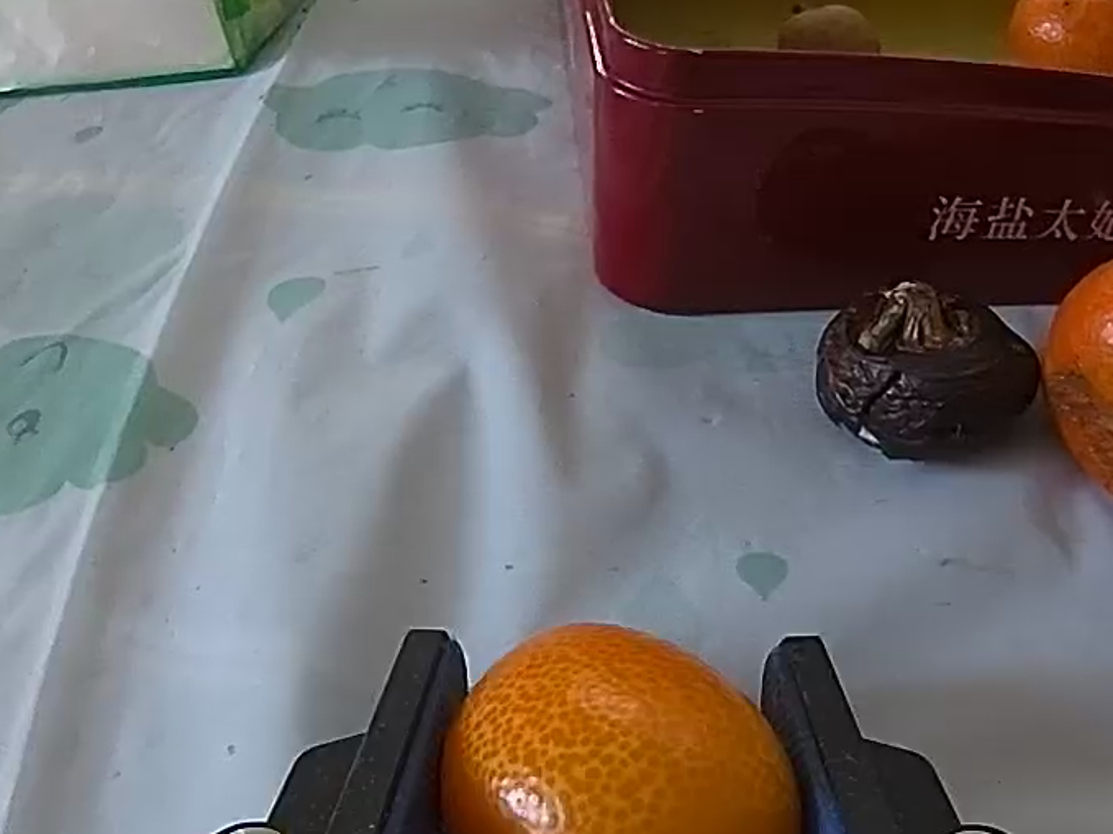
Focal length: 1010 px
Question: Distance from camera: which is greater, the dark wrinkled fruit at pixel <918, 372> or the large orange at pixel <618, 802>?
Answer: The dark wrinkled fruit.

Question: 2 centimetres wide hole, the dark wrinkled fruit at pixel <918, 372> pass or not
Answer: No.

